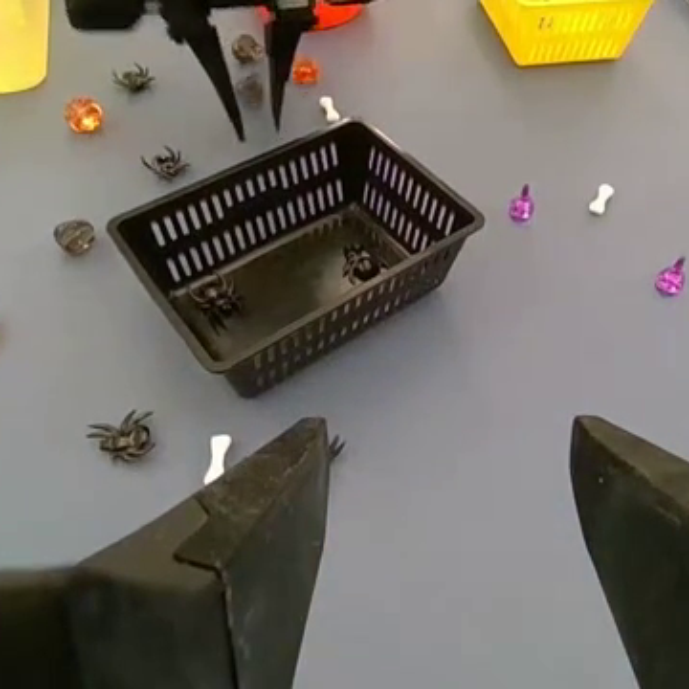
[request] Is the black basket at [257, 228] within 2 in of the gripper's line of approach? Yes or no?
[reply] no
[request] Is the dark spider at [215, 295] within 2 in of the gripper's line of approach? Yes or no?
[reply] no
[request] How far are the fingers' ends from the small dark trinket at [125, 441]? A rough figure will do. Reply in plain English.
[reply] Distance from the fingertips to the small dark trinket at [125, 441]: 9 in.
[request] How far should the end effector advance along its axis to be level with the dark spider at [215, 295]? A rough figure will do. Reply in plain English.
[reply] The forward distance from the fingertips along the gripper's axis to the dark spider at [215, 295] is 9 in.
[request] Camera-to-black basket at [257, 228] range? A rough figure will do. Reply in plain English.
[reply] The distance from the camera to the black basket at [257, 228] is 14 in.
